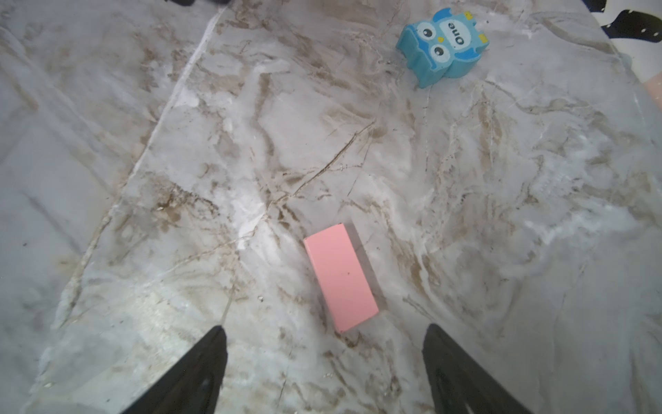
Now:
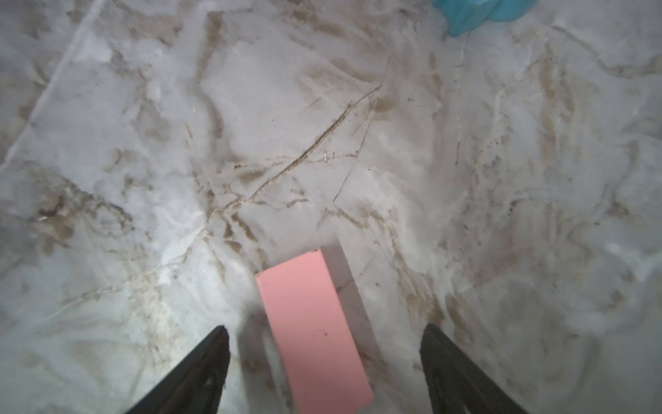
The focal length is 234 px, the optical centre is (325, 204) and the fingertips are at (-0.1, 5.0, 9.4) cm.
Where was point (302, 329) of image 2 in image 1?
[334, 270]
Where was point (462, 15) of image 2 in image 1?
[427, 74]
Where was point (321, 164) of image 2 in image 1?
[339, 172]
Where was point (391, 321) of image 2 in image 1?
[387, 271]
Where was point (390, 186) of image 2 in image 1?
[384, 185]
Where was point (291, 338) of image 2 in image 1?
[327, 275]
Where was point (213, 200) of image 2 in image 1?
[270, 196]
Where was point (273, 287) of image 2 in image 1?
[315, 245]
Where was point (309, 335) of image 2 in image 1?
[338, 273]
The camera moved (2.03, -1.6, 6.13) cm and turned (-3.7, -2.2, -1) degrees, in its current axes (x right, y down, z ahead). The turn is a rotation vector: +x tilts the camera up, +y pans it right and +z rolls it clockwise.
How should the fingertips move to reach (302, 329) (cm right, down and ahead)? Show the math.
Same point in image 1: (334, 270)
Lens distortion: small
Without the rotation = (334, 270) rotated by (3.7, 2.2, 1) degrees = (342, 254)
Parallax in y = 254 - 329 = -75 px
Pixels from centre = 254 - 204 = 50 px
Depth = (focal length · move down - pixels from centre · move ahead) / parallax = (234 · (-1.6) - 50 · 6.13) / (-75) = (-374.4 - 306.5) / (-75) = -680.9 / (-75) = 9.1 cm
Right of the camera ≈ -0.9 cm
Down from the camera ≈ 4.5 cm
From the fingertips = (right, down, depth) - fingertips = (-0.9, 4.5, 9.1) - (-0.1, 5.0, 9.4) = (-0.8, -0.5, -0.3) cm
Would the fingertips close on that exact spot? yes
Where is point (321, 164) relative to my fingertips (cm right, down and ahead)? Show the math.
Same point in image 1: (339, 172)
Lens distortion: small
Without the rotation = (339, 172) rotated by (3.7, 2.2, 1) degrees = (349, 157)
Parallax in x = 349 - 321 = 28 px
Pixels from centre = 349 - 325 = 24 px
Depth = (focal length · move right - pixels from centre · move ahead) / parallax = (234 · 2.03 - 24 · 6.13) / 28 = (475.02 - 147.12) / 28 = 327.9 / 28 = 11.7 cm
Right of the camera = (x - centre x) · depth / focal length = (321 - 325) · 11.7 / 234 = -0.2 cm
Down from the camera = (y - centre y) · depth / focal length = (164 - 204) · 11.7 / 234 = -2.0 cm
From the fingertips = (right, down, depth) - fingertips = (-0.2, -2.0, 11.7) - (-0.1, 5.0, 9.4) = (-0.1, -7.0, 2.3) cm
Would the fingertips close on that exact spot? no
